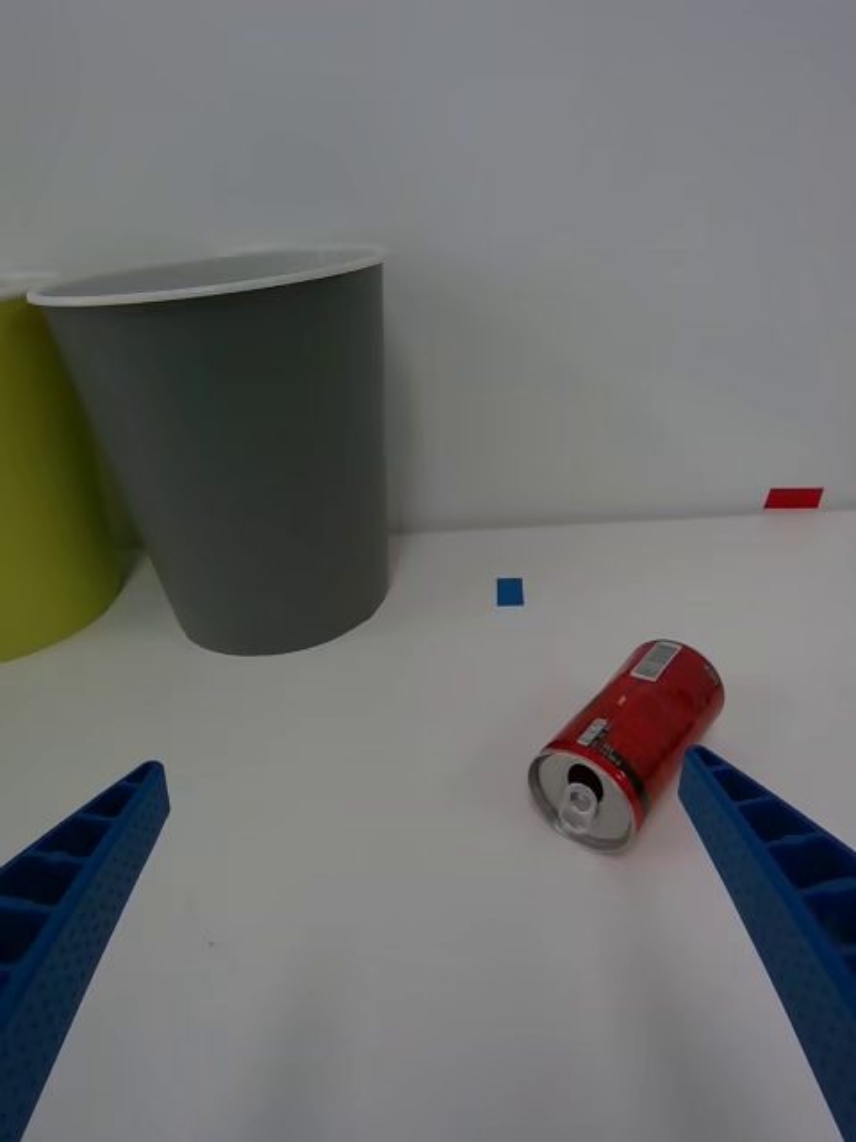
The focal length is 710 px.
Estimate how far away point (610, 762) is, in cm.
29.1
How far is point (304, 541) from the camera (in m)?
0.43
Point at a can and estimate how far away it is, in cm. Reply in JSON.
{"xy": [630, 744], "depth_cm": 30.0}
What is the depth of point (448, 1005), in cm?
26.0
